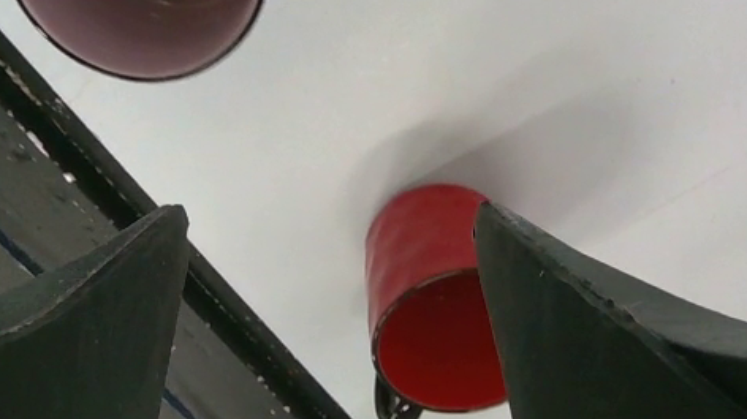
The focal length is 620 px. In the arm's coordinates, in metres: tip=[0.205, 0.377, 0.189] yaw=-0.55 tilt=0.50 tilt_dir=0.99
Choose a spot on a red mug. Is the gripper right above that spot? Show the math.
Red mug: pixel (434, 347)
Spot straight below the gripper: (327, 46)
Offset right in the picture ≈ 0.055 m
Offset up in the picture ≈ -0.154 m
Picture right, in the arm's axes = (cos(yaw), sin(yaw)) = (cos(-0.55), sin(-0.55)) = (0.853, -0.523)
Picture up, in the arm's axes = (-sin(yaw), cos(yaw)) = (0.523, 0.853)
Move = offset right × picture right + offset up × picture up = 0.055 × (0.853, -0.523) + (-0.154) × (0.523, 0.853) = (-0.034, -0.160) m
Goal = tip + move = (0.205, 0.377) + (-0.034, -0.160) = (0.171, 0.217) m
Distance to move = √((-0.034)² + (-0.160)²) = 0.164 m
Lined up (within 0.02 m)? 0.164 ≥ 0.02, so no
